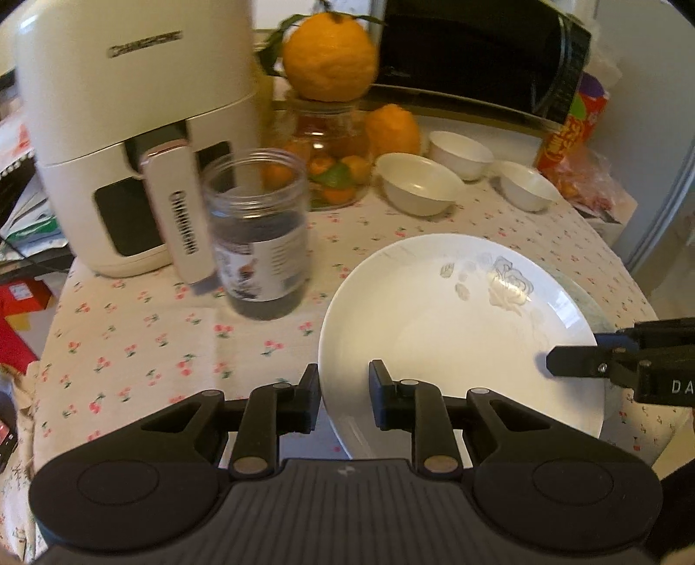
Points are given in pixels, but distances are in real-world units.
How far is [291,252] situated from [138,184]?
13.9 centimetres

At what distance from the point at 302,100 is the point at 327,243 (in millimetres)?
154

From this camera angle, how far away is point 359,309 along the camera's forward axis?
0.173 m

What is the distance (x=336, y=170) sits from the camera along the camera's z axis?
0.342 m

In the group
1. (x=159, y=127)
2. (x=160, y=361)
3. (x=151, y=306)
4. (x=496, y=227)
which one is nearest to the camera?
(x=159, y=127)

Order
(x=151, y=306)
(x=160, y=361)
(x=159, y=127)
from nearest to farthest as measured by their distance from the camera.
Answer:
(x=159, y=127)
(x=160, y=361)
(x=151, y=306)

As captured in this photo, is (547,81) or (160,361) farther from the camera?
(547,81)

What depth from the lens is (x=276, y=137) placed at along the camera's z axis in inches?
12.62

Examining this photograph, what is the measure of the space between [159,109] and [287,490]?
0.810 feet

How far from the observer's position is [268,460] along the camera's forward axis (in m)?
0.061

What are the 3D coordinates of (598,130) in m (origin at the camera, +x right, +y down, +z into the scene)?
(0.776, -0.504, 0.660)

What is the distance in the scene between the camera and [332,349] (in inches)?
6.10

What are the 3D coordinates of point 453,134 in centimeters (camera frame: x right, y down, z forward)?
(18.6, -27.6, 48.5)

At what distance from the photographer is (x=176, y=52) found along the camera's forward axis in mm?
157

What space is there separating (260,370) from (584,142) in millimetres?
1052

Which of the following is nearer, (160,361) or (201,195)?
(201,195)

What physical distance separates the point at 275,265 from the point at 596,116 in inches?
39.76

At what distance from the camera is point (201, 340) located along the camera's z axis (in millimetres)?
239

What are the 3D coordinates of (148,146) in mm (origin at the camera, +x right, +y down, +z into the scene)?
(-141, -106, 183)

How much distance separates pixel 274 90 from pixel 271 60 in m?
0.106

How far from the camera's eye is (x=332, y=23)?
220mm

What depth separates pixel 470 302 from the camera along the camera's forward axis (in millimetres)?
195

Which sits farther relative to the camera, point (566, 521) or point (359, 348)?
point (359, 348)
